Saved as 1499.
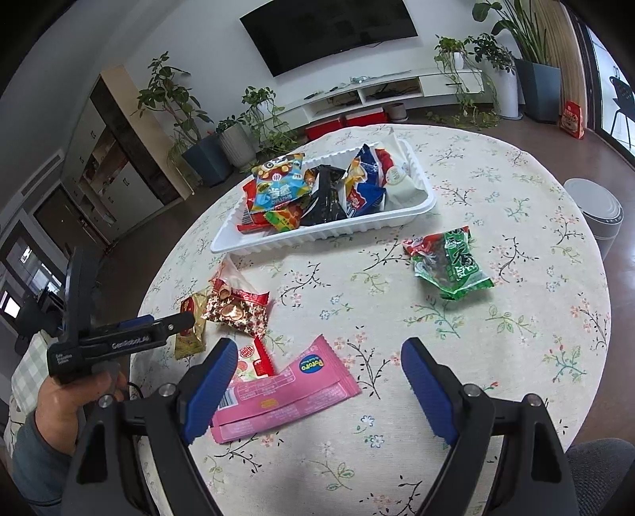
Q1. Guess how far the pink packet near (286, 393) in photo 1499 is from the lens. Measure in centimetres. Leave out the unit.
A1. 14.1

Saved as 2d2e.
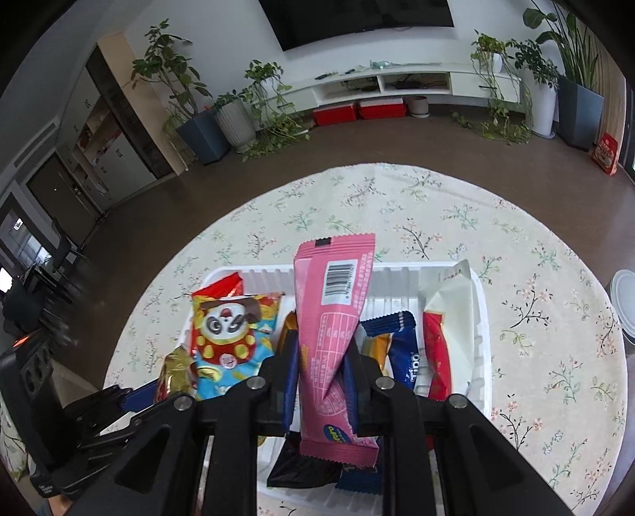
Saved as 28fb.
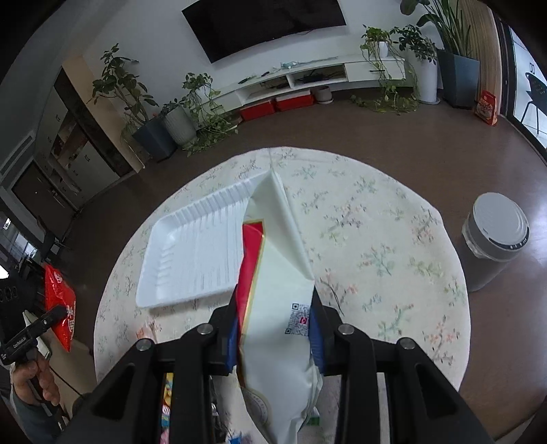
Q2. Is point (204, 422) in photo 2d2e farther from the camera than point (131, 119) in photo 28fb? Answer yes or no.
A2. no

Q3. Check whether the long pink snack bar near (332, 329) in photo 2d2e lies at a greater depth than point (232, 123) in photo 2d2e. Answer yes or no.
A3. no

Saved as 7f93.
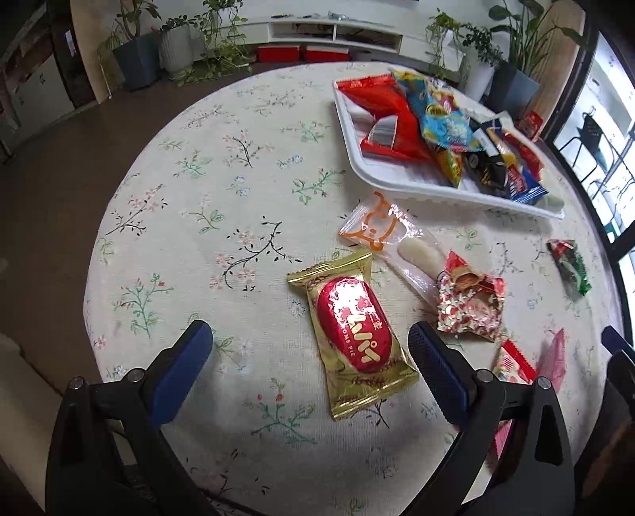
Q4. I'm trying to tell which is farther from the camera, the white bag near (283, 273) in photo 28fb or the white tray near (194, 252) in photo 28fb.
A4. white tray

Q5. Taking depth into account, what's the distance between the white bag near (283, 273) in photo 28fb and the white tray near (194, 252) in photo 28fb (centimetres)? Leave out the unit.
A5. 24.7

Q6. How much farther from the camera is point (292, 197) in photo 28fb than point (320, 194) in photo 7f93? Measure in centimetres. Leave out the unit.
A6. 12.3

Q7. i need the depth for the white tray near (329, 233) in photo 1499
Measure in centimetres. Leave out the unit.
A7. 23.2

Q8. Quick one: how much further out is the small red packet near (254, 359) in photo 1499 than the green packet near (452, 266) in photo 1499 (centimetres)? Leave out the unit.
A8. 2.6

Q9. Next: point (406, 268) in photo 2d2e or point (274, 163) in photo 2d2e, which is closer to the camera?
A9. point (406, 268) in photo 2d2e

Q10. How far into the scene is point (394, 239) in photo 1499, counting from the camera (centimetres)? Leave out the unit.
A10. 21.0

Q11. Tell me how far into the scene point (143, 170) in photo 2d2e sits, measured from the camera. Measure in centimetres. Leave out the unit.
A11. 220.9

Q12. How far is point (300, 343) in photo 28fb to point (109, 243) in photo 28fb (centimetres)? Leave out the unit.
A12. 213.9

